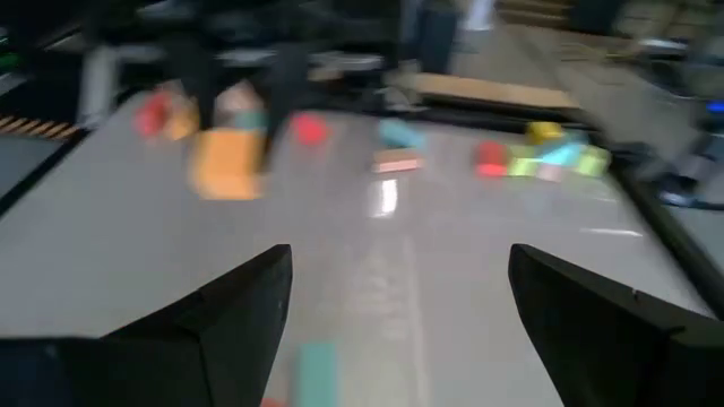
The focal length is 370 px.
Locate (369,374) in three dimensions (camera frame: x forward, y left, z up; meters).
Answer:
(0.294, -0.006, -0.139)

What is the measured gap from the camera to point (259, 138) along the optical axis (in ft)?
0.689

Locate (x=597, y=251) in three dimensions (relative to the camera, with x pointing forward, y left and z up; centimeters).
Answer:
(42.0, -27.3, -5.7)

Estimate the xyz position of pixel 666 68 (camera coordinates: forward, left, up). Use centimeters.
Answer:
(287.5, -242.2, 106.1)

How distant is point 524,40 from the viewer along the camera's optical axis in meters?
3.162

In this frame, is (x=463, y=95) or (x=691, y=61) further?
(x=691, y=61)

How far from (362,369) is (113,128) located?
0.450 meters

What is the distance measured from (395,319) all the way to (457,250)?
0.113m

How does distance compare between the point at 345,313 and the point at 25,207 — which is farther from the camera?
the point at 25,207

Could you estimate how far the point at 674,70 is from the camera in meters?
2.827

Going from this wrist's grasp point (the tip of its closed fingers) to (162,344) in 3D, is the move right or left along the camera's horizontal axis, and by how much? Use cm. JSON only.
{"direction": "left", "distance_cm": 3.8}

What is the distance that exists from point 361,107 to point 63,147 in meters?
0.398

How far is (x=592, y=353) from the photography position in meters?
0.073

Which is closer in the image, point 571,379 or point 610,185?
point 571,379

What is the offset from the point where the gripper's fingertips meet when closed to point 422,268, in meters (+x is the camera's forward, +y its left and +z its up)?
(0.267, -0.052, -0.049)

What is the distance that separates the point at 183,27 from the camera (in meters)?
0.218

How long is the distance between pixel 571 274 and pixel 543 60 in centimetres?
330.4

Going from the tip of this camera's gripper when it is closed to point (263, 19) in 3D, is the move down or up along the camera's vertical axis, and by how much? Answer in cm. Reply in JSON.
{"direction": "up", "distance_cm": 13.0}

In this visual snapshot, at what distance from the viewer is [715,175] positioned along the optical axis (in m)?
2.041

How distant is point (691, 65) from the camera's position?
272.6 centimetres

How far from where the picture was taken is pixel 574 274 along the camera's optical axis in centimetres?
8.4

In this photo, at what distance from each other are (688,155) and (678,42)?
1.388 metres

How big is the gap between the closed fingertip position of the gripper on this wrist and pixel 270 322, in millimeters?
40

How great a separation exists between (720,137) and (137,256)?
3.040m

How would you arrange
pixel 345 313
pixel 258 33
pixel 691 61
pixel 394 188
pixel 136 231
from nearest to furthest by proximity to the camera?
pixel 258 33 < pixel 345 313 < pixel 136 231 < pixel 394 188 < pixel 691 61

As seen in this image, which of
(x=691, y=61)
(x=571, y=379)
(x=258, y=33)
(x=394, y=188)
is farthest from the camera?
(x=691, y=61)

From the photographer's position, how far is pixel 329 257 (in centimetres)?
37.2
